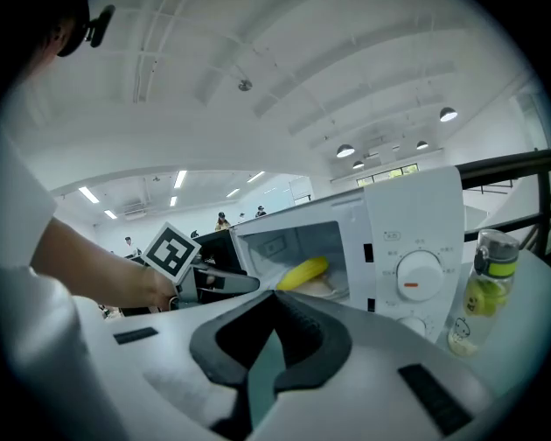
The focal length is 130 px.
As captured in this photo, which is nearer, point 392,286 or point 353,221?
point 392,286

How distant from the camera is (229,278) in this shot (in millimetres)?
198

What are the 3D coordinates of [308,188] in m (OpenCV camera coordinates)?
(1.352, -1.323, 5.295)

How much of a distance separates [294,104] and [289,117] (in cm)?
45.9

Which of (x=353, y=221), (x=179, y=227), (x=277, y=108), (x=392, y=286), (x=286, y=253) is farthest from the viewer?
(x=179, y=227)

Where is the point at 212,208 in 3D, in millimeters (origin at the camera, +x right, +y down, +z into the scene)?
(-3136, -597, 6278)

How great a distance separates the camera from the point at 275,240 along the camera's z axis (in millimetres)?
487

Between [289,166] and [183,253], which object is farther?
[289,166]

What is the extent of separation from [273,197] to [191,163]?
14.048 feet

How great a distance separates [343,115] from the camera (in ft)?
10.63

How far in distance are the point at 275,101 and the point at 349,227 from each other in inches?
147.26

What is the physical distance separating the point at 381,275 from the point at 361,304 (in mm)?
77

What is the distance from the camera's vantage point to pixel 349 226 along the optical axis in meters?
0.14

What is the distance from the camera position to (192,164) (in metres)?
1.79

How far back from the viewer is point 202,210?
5.94m

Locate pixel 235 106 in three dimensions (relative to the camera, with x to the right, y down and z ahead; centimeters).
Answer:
(-91.5, -261.2, 242.0)

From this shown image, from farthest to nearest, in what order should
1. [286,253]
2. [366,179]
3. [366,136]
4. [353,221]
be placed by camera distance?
1. [366,179]
2. [366,136]
3. [286,253]
4. [353,221]

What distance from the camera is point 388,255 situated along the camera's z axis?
3.69 inches

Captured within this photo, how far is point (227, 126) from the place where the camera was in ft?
7.70

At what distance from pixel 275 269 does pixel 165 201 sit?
639.1cm

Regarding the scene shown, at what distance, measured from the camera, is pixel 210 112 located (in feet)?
6.75

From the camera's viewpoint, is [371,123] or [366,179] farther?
[366,179]

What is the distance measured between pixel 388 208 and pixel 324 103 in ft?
14.25
